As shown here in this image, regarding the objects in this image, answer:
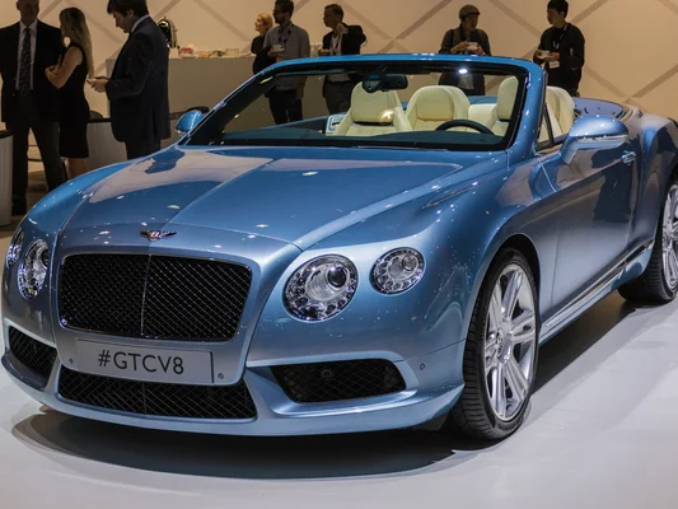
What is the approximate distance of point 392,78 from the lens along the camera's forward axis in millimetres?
4723

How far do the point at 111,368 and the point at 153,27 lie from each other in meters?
4.18

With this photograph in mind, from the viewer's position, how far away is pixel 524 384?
153 inches

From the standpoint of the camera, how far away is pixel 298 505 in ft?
10.6

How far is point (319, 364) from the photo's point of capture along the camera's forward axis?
10.9 feet

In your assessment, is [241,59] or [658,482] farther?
[241,59]

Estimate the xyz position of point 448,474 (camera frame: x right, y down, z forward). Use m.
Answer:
(0.31, 0.62, 3.47)

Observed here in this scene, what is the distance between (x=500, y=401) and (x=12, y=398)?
1720mm

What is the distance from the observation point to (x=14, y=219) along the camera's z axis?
28.4 feet

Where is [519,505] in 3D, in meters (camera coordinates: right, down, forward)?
(0.47, 0.65, 3.22)

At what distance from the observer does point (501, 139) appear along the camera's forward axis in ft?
13.8

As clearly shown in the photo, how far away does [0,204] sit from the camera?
829cm

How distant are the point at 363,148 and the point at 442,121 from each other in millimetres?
634

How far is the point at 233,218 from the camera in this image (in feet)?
11.4

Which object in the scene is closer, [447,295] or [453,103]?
[447,295]

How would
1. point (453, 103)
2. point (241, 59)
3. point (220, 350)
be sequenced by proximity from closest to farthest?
point (220, 350), point (453, 103), point (241, 59)

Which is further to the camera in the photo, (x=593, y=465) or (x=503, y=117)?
(x=503, y=117)

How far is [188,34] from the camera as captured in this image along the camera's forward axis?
14230 millimetres

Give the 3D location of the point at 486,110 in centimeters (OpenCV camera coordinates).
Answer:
(57, -56, 478)

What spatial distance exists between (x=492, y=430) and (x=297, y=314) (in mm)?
794

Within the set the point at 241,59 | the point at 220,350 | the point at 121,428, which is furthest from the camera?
the point at 241,59

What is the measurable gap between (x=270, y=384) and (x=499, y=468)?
72 centimetres

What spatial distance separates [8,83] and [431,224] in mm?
6122
